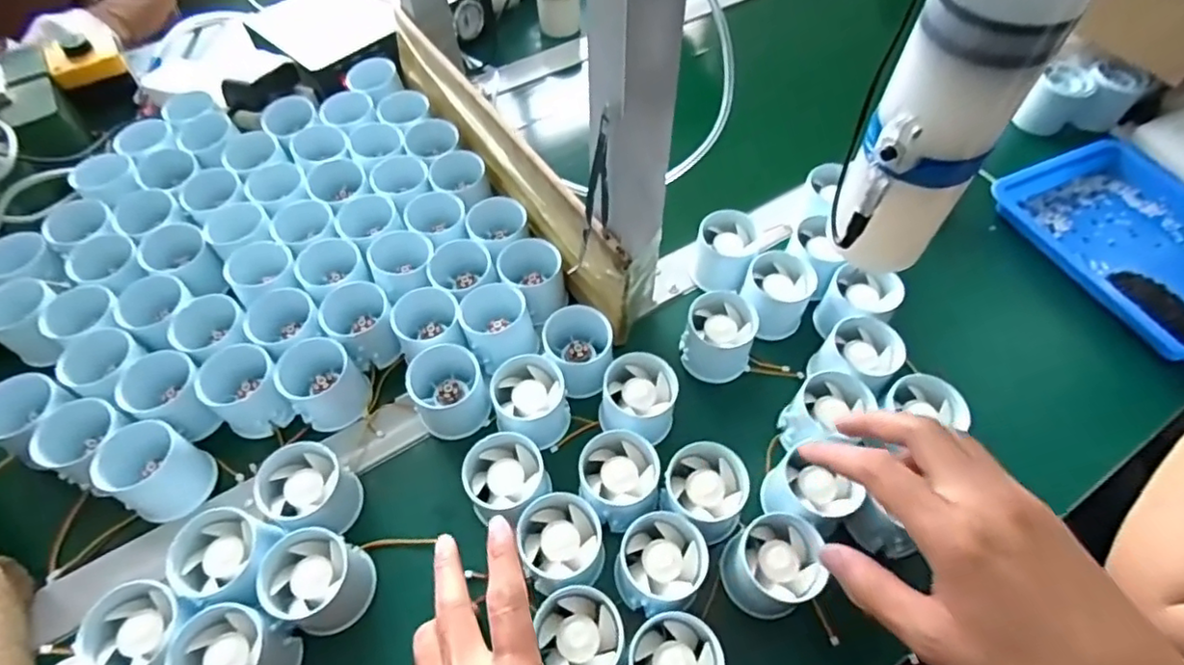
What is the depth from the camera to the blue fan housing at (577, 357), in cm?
46.1
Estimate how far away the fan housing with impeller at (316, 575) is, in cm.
37.8
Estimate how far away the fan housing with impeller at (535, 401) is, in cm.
43.9
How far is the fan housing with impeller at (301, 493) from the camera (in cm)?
41.0
